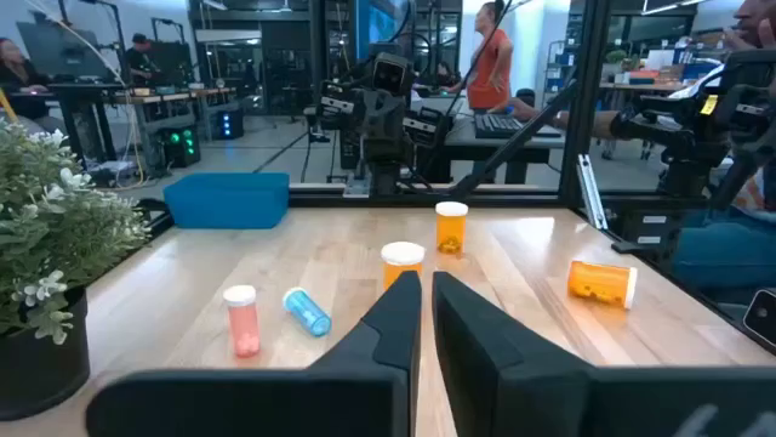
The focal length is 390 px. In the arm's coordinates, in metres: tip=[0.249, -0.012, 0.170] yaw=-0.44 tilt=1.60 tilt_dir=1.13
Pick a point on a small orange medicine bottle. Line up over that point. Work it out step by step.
Small orange medicine bottle: at (602, 283)
Where the gripper would land: below the picture
Gap right in the picture ~ 0.226 m
Gap up in the picture ~ 0.300 m
Picture right, in the arm's axes = (cos(yaw), sin(yaw)) = (cos(-0.44), sin(-0.44)) = (0.905, -0.426)
Picture up, in the arm's axes = (-sin(yaw), cos(yaw)) = (0.426, 0.905)
Move = gap right * picture right + gap up * picture up = 0.226 * (0.905, -0.426) + 0.300 * (0.426, 0.905) = (0.332, 0.175) m
New position = tip + move = (0.249, -0.012) + (0.332, 0.175) = (0.581, 0.163) m
Length of the move = sqrt(0.332**2 + 0.175**2) = 0.375 m
Lined up before moving (within 0.02 m)? 0.375 >= 0.02, so no
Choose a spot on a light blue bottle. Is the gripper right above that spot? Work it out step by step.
Light blue bottle: at (300, 305)
Where the gripper would land: below the picture
Gap right in the picture ~ -0.105 m
Gap up in the picture ~ 0.257 m
Picture right, in the arm's axes = (cos(yaw), sin(yaw)) = (cos(-0.44), sin(-0.44)) = (0.905, -0.426)
Picture up, in the arm's axes = (-sin(yaw), cos(yaw)) = (0.426, 0.905)
Move = gap right * picture right + gap up * picture up = -0.105 * (0.905, -0.426) + 0.257 * (0.426, 0.905) = (0.014, 0.277) m
New position = tip + move = (0.249, -0.012) + (0.014, 0.277) = (0.263, 0.265) m
Length of the move = sqrt(0.014**2 + 0.277**2) = 0.277 m
Lined up (within 0.02 m)? 0.277 >= 0.02, so no
